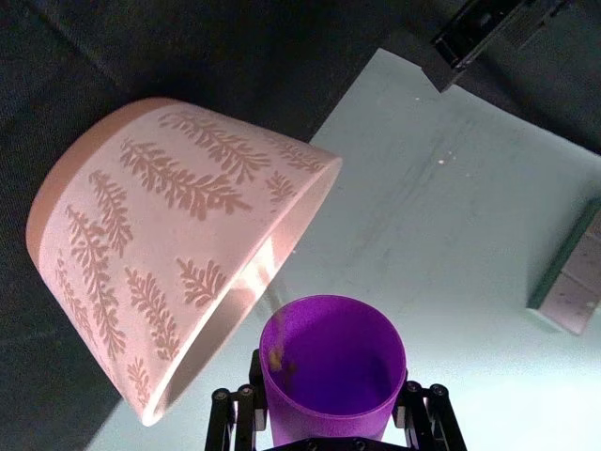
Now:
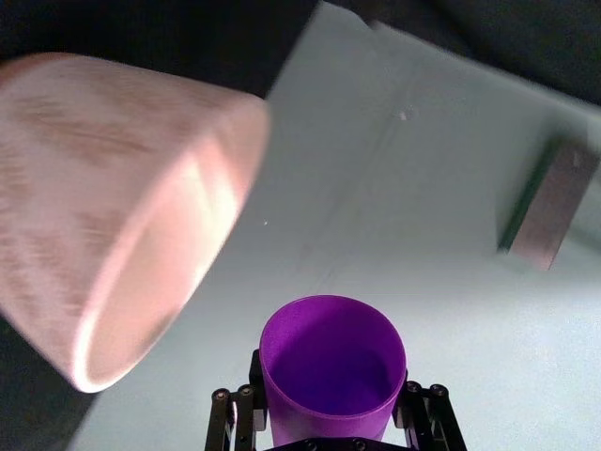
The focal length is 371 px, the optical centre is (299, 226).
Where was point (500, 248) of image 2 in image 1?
[529, 305]
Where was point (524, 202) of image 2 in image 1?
[558, 259]
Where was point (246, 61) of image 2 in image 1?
[302, 103]
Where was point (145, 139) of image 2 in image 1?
[243, 195]
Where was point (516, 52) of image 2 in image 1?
[560, 109]
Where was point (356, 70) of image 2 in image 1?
[397, 113]
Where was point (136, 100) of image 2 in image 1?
[234, 154]
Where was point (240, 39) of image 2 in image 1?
[301, 84]
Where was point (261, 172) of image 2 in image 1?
hidden
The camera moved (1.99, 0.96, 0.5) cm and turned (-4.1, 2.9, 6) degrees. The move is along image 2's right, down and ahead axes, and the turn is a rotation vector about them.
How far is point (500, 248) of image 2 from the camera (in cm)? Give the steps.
Same point in image 1: (529, 305)
Lens distortion: small
Corrected for the turn = (529, 305) rotated by (4.1, -2.9, -6) degrees = (507, 253)
Parallax in x = 507 - 500 = 7 px, too small to triangulate
Depth ≈ 73.8 cm
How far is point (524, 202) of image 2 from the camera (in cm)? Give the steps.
Same point in image 1: (558, 259)
Lens distortion: small
Corrected for the turn = (558, 259) rotated by (4.1, -2.9, -6) degrees = (531, 206)
Parallax in x = 531 - 524 = 7 px, too small to triangulate
Depth ≈ 74.4 cm
